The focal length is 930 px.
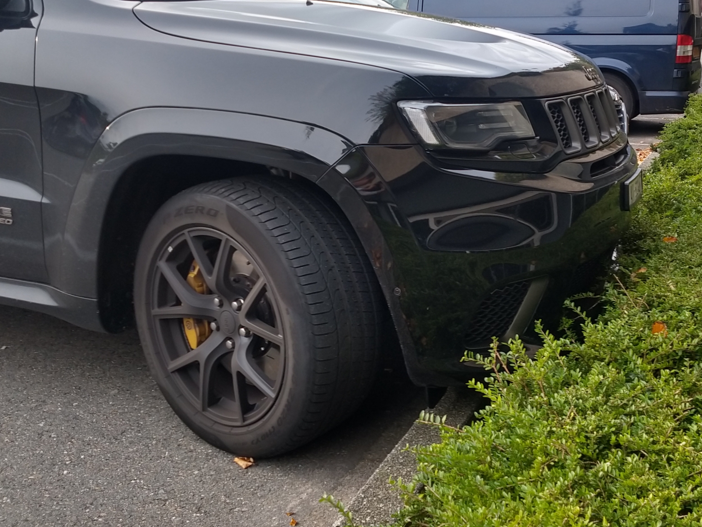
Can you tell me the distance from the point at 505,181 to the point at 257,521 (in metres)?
1.20

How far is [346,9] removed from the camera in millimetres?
3372

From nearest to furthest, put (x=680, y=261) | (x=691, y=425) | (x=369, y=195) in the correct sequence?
(x=691, y=425)
(x=369, y=195)
(x=680, y=261)

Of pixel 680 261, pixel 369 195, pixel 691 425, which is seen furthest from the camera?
pixel 680 261

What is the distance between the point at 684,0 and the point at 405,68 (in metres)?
7.56

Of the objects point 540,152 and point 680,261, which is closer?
point 540,152

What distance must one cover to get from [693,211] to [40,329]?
3010 mm

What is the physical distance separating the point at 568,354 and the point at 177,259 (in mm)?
1247

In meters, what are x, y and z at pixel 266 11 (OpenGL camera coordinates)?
(-0.29, 0.88, -3.23)

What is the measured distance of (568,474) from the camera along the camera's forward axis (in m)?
1.97

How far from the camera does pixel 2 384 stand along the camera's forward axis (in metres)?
3.66

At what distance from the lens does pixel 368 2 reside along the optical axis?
15.3 feet

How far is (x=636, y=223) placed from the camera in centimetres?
389

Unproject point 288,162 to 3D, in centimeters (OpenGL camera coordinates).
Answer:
(-18, 29, -265)

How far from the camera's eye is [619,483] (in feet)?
6.45

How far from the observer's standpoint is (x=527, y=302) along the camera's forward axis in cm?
276

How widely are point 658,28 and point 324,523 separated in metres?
7.87

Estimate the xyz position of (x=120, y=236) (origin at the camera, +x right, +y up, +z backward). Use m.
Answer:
(-0.75, 0.09, -3.09)

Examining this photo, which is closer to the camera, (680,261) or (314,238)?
(314,238)

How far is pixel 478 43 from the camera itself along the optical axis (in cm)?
304

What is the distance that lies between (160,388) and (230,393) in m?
0.26

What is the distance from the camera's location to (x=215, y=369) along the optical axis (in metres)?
3.01
